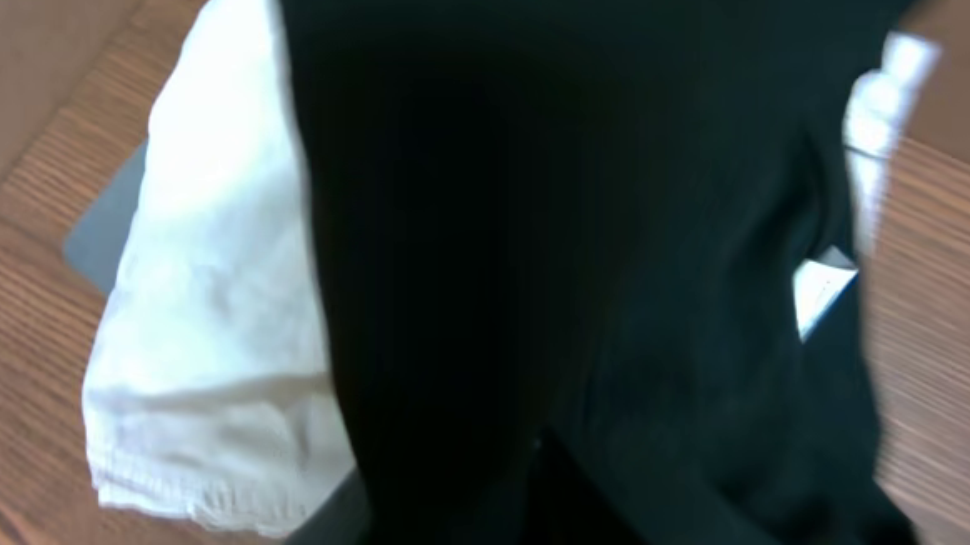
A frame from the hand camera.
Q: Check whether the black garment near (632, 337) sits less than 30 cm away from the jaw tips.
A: Yes
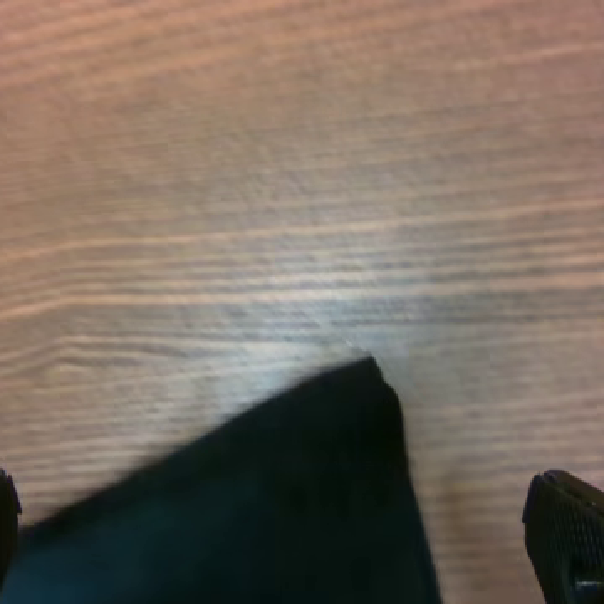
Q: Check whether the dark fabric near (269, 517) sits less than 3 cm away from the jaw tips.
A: No
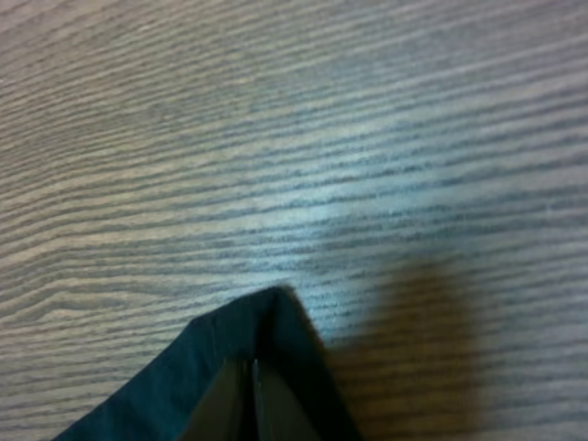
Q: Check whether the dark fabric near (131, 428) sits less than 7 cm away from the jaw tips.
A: Yes
